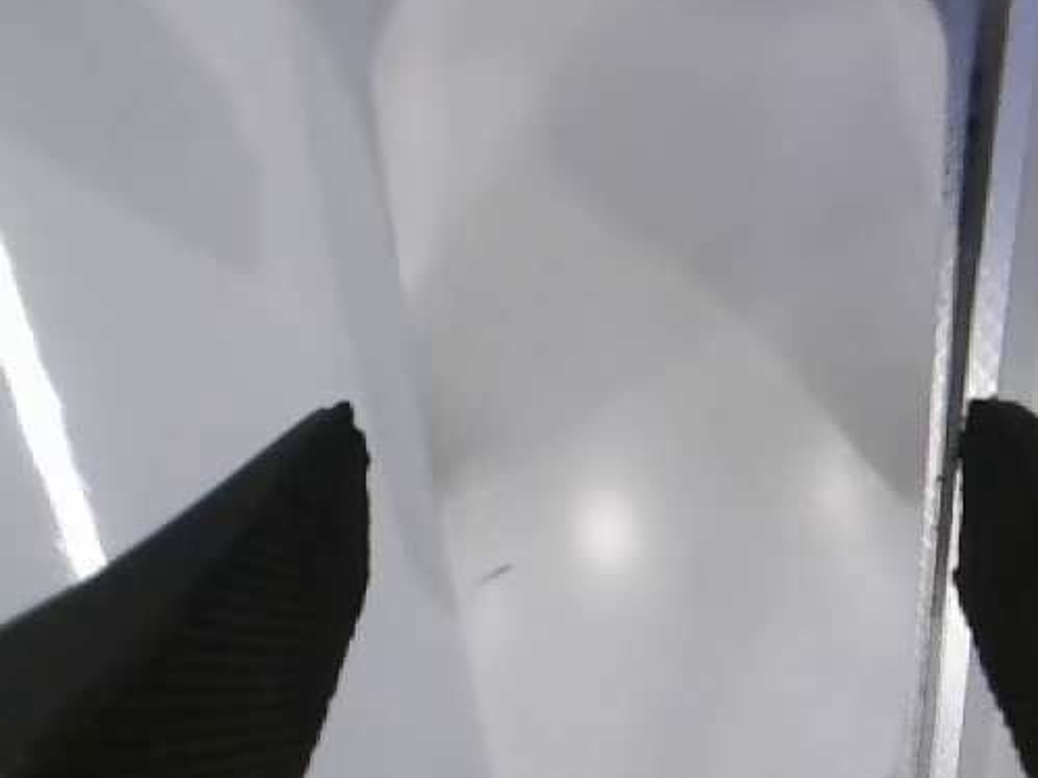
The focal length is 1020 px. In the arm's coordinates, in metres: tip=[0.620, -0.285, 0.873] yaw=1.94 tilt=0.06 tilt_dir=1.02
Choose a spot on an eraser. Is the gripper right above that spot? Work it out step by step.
Eraser: pixel (666, 315)
Where the gripper would land: (654, 399)
Offset right in the picture ≈ 0.002 m
Offset up in the picture ≈ 0.012 m
Picture right, in the arm's axes = (cos(yaw), sin(yaw)) = (cos(1.94), sin(1.94)) = (-0.361, 0.933)
Picture up, in the arm's axes = (-sin(yaw), cos(yaw)) = (-0.933, -0.361)
Move = offset right · picture right + offset up · picture up = 0.002 · (-0.361, 0.933) + 0.012 · (-0.933, -0.361) = (-0.012, -0.002) m
Target = tip + move = (0.620, -0.285) + (-0.012, -0.002) = (0.608, -0.287) m
Distance to move = √((-0.012)² + (-0.002)²) = 0.012 m
Lined up (within 0.02 m)? 0.012 < 0.02, so yes
